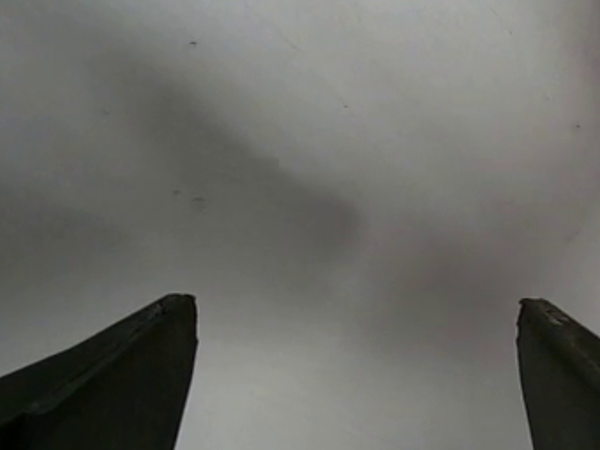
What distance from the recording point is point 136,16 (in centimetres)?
15.2

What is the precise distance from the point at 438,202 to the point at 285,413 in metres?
0.093

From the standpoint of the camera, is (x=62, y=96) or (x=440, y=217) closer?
(x=62, y=96)

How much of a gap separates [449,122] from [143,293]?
0.098 m

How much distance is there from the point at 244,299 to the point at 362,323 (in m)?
0.046

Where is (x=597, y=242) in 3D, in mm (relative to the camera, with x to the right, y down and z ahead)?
(115, 7, 256)

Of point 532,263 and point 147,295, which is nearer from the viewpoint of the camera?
point 147,295

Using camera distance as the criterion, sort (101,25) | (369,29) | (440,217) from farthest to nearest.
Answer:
(440,217) > (369,29) > (101,25)

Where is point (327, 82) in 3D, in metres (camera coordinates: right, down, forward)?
(0.007, -0.036, 0.177)

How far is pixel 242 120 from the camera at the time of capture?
17.5 centimetres

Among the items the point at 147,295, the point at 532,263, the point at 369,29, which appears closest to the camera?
the point at 369,29

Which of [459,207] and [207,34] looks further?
[459,207]

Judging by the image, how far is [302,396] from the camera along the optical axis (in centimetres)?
24.2

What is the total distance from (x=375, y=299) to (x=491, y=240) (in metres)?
0.046

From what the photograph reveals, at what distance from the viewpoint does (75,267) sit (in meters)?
0.181

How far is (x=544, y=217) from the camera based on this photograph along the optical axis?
23.7 cm

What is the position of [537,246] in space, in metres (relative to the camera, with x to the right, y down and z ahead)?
(0.086, 0.008, 0.244)

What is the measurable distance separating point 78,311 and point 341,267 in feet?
0.249

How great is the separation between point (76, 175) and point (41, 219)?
0.014 m

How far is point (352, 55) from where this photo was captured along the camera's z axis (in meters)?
0.175

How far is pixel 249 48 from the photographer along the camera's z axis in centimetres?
16.5

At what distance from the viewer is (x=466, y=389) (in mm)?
278

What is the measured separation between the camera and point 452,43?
0.601 feet
